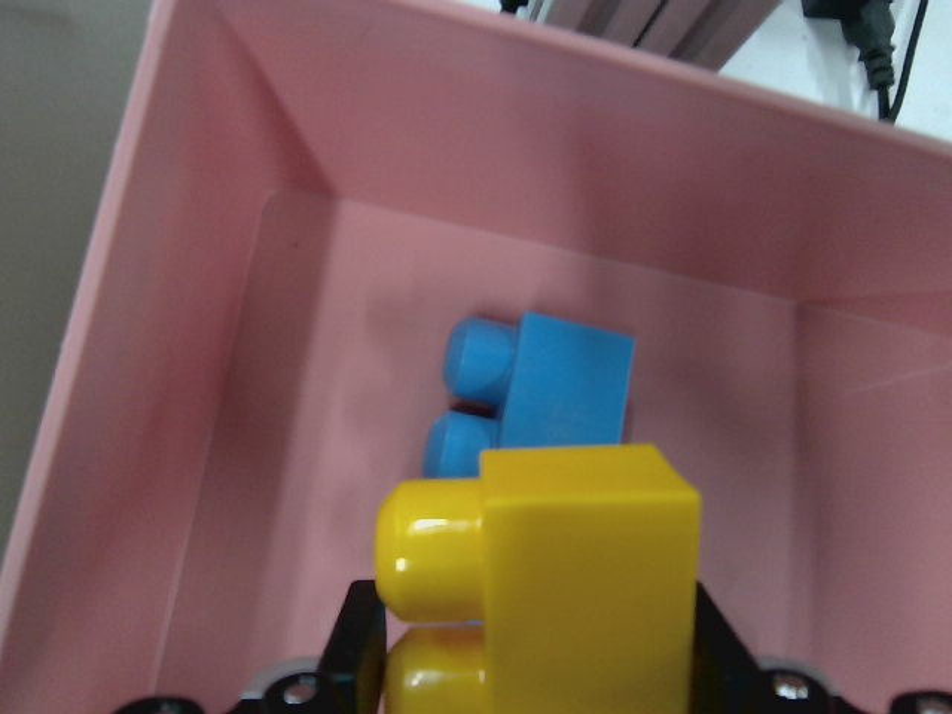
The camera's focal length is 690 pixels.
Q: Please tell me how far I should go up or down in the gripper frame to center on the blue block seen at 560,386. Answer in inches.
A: up: 1.6 in
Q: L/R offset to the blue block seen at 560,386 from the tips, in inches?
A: right: 0.5 in
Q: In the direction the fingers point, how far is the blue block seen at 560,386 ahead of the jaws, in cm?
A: 6.7 cm
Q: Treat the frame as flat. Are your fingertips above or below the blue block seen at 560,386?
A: below
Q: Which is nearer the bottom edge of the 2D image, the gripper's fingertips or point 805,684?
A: point 805,684
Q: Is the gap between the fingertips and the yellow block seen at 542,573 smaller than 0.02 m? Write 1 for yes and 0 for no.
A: 0
